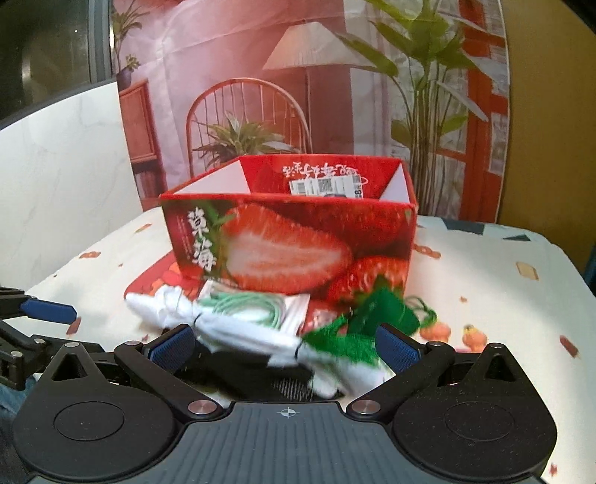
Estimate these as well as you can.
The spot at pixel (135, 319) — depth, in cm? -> The depth is 32.6 cm.
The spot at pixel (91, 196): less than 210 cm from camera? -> Yes
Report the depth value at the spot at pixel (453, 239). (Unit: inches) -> 16.9 in or so.
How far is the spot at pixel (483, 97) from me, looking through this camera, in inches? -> About 17.2 in from the camera.
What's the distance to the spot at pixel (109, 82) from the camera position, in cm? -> 91.0 cm from the camera.
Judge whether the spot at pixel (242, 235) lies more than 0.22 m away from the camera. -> Yes
